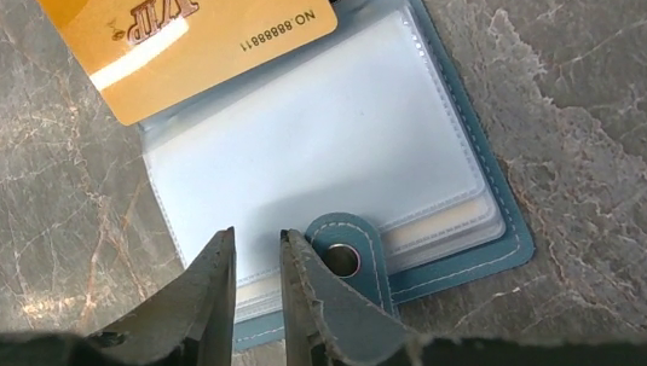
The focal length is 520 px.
Q: Is the distance from the camera to the spot at (244, 156) smaller than the distance from the camera to the spot at (317, 300)?
1) Yes 2) No
A: 2) No
Q: The spot at (604, 122) or the spot at (11, 244): which one is farther away from the camera?
1) the spot at (11, 244) 2) the spot at (604, 122)
A: 1) the spot at (11, 244)
Q: Guess how far the spot at (561, 120) is from the lens.
1) 7.4 cm 2) 14.1 cm
A: 2) 14.1 cm
Q: What's the straight distance from the spot at (11, 244) over to the spot at (561, 120)?
1) 21.4 cm 2) 10.1 cm
A: 1) 21.4 cm
Q: What distance is the spot at (458, 12) from the camera at?
1) 7.1 cm 2) 14.6 cm 3) 29.8 cm
A: 2) 14.6 cm
Q: distance camera the spot at (405, 236)
1) 7.2 cm 2) 28.3 cm 3) 14.3 cm
A: 3) 14.3 cm
Q: Tell me the distance between the spot at (405, 236) and the spot at (317, 300).
1) 9.2 cm 2) 5.6 cm 3) 15.2 cm 4) 3.4 cm
A: 2) 5.6 cm
